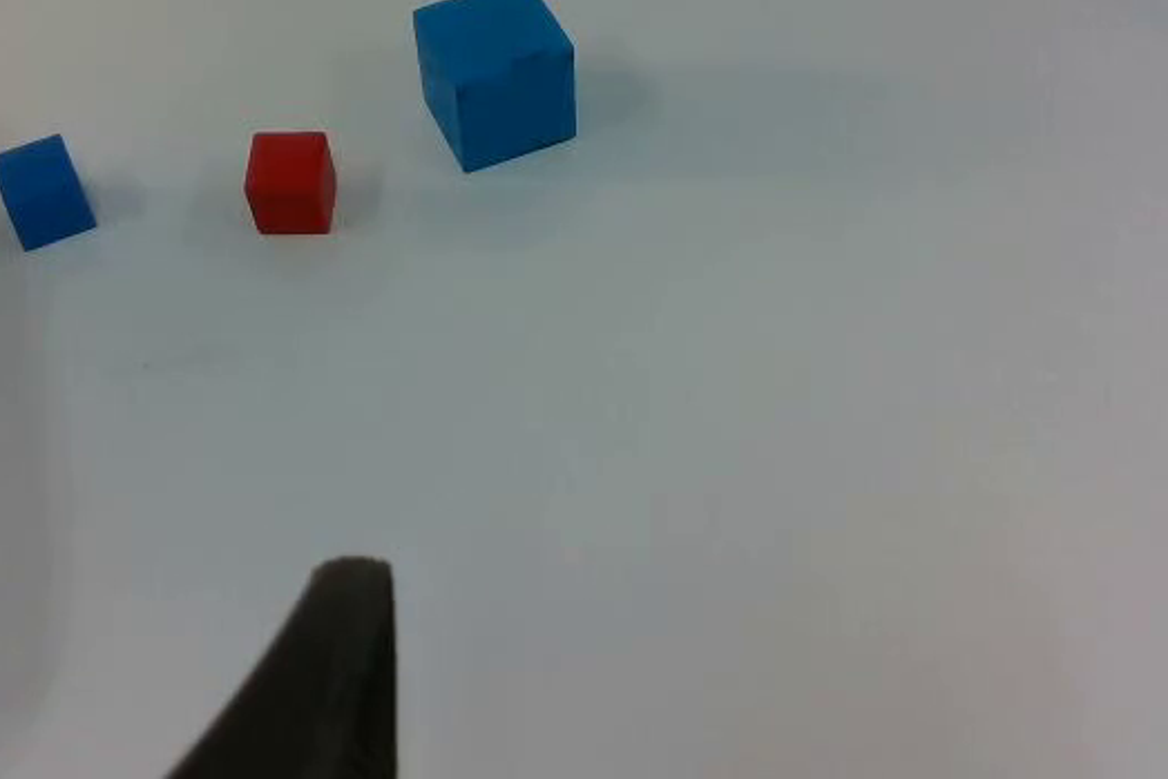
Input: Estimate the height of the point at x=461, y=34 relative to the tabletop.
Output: About 4.9 cm.
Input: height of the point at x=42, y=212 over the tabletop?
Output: About 1.5 cm.
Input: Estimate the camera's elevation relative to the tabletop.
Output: About 38.5 cm.
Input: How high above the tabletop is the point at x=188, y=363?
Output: About 0.0 cm.
